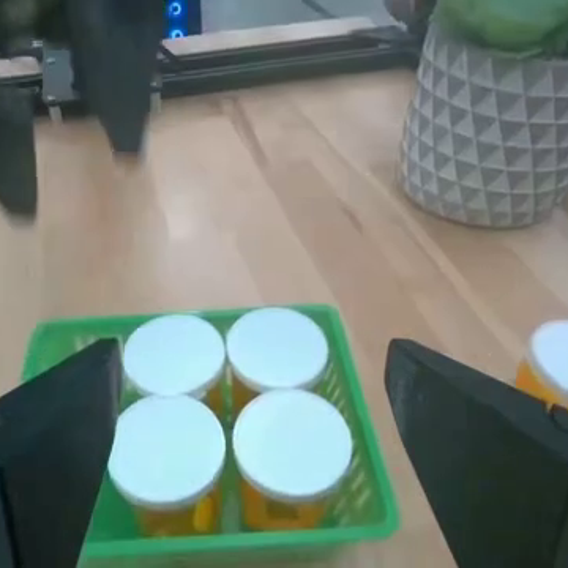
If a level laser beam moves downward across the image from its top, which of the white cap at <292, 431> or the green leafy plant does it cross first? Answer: The green leafy plant
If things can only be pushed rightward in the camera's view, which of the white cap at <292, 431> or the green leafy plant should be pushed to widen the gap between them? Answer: The green leafy plant
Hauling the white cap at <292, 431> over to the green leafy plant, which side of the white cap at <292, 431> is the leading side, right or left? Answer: Right
